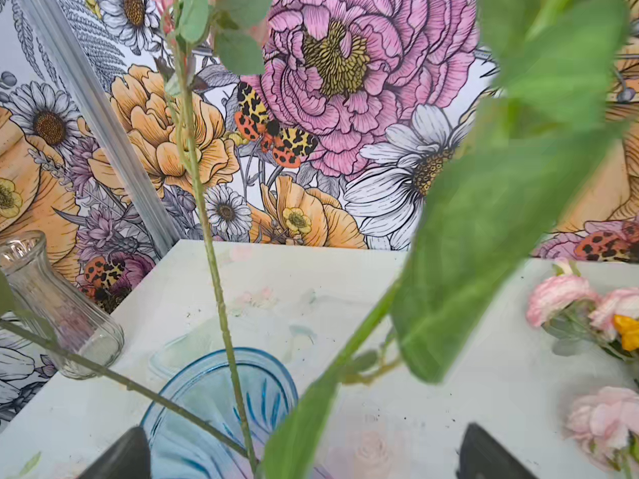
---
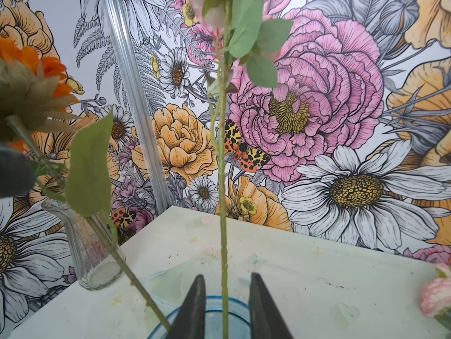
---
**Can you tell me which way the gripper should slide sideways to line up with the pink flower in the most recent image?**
right

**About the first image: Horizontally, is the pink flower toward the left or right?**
right

